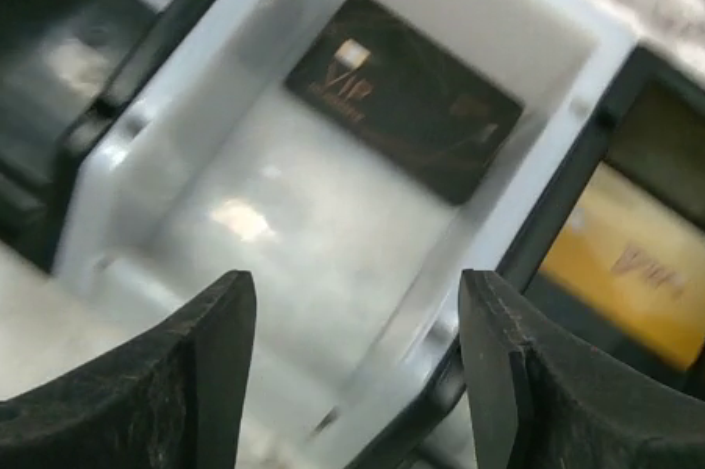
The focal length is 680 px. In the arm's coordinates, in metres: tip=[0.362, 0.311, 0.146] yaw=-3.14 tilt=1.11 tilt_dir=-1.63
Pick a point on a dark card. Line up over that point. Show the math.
Dark card: at (377, 77)
Spot straight below the gripper: (326, 319)
Gap right in the image: about 0.020 m
Gap up in the image: about 0.101 m
Image right, in the arm's axes = (cos(yaw), sin(yaw)) = (cos(-3.14), sin(-3.14)) = (-1.000, -0.002)
Image up, in the arm's axes = (-sin(yaw), cos(yaw)) = (0.002, -1.000)
Move = gap right * image right + gap up * image up = 0.020 * (-1.000, -0.002) + 0.101 * (0.002, -1.000) = (-0.020, -0.101) m
Goal = tip + move = (0.362, 0.311) + (-0.020, -0.101) = (0.342, 0.210) m
Distance to move = sqrt((-0.020)^2 + (-0.101)^2) = 0.103 m
Lined up to begin with (within 0.02 m)? 0.103 >= 0.02, so no
